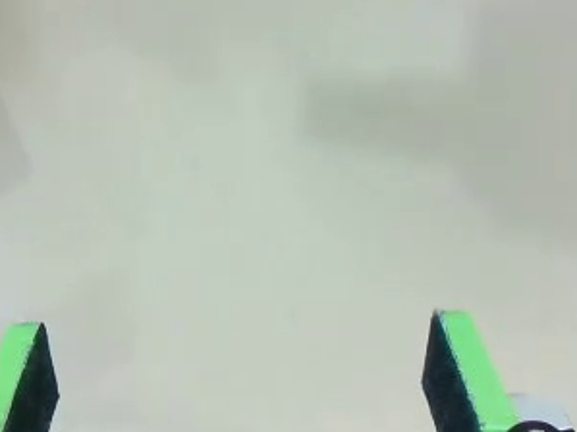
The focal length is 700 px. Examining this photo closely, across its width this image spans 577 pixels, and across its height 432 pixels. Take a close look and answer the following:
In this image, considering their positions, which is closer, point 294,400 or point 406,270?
point 406,270

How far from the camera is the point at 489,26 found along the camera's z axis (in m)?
0.305

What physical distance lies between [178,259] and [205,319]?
1.49 inches

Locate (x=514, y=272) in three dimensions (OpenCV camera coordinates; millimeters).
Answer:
(112, 30, 337)

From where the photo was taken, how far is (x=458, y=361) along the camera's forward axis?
0.392 ft

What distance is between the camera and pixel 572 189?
318mm

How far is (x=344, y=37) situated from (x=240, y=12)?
53 mm

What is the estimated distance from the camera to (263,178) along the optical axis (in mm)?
357

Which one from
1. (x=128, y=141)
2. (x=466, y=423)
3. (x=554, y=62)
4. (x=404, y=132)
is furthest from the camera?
(x=128, y=141)

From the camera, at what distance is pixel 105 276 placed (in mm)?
402

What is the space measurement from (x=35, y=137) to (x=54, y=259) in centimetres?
7.6

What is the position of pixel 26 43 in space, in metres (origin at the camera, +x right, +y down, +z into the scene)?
(-0.149, -0.097, 0.370)

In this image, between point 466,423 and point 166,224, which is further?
point 166,224

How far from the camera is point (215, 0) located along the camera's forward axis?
1.098 feet

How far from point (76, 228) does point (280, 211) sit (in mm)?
126

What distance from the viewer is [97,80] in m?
0.365

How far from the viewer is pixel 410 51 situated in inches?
12.53

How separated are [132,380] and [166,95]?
181 mm

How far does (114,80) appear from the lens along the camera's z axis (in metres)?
0.362

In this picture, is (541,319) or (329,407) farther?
(329,407)

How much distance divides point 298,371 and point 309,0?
20.0 cm

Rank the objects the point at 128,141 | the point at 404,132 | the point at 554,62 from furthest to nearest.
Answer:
the point at 128,141
the point at 404,132
the point at 554,62

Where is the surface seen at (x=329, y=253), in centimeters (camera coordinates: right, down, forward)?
(2.1, 2.0, 36.0)
